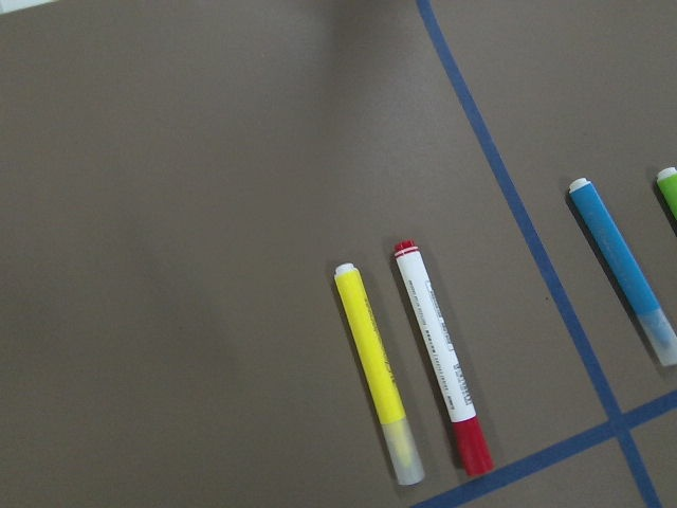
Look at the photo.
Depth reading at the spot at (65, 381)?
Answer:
0.228 m
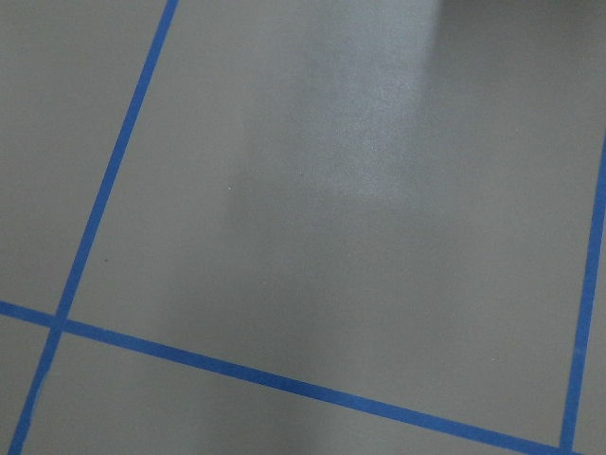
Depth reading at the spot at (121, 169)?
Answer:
0.370 m
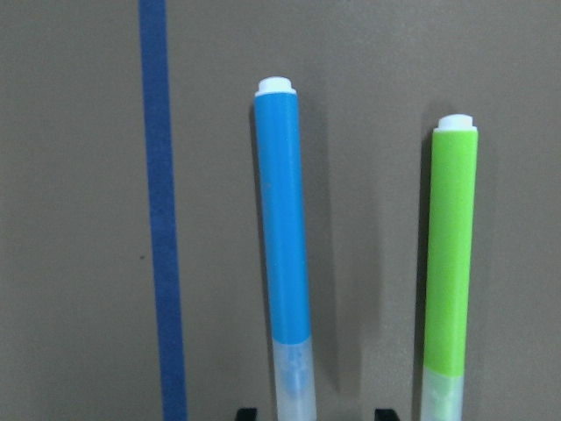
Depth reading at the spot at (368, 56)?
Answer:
0.154 m
